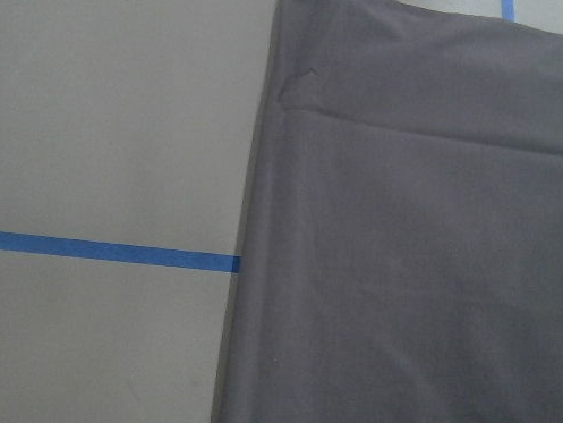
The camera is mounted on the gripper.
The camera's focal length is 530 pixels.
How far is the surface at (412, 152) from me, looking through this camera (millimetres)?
About 347 millimetres.
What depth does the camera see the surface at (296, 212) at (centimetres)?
About 32.5 centimetres from the camera.
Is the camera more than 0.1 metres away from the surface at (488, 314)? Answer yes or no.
yes
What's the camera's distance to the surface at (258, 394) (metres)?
Looks like 0.294 metres.
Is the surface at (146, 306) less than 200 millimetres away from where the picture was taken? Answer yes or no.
no
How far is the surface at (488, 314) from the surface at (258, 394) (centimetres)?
About 14.9 centimetres, straight-line.
